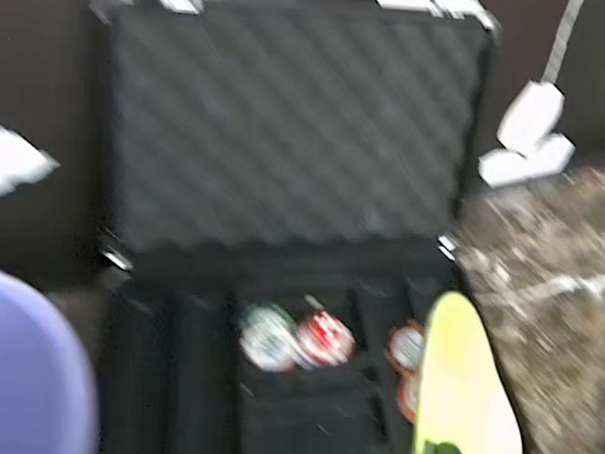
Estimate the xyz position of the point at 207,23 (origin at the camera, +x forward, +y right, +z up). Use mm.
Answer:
(450, -66, 140)

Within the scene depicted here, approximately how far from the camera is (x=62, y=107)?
0.496 metres

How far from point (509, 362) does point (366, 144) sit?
0.218 meters

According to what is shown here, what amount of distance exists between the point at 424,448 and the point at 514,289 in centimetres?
54.3

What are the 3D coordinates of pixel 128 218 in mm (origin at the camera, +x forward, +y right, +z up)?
(528, -131, 11)

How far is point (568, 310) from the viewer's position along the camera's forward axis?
58.8 cm

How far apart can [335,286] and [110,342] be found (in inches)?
6.95

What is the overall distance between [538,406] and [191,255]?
30.9cm

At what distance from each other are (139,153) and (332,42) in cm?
16.6

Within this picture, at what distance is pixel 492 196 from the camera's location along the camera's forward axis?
701 mm

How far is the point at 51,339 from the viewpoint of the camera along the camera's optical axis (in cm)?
30.9

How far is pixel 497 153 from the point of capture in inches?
28.20

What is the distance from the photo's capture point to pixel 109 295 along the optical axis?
521 millimetres

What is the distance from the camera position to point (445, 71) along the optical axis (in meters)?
0.494

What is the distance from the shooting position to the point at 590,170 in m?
0.753

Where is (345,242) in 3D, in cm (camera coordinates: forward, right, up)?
(56.7, 4.3, -1.0)

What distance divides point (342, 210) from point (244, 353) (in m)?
0.135

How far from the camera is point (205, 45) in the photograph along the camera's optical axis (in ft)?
1.508
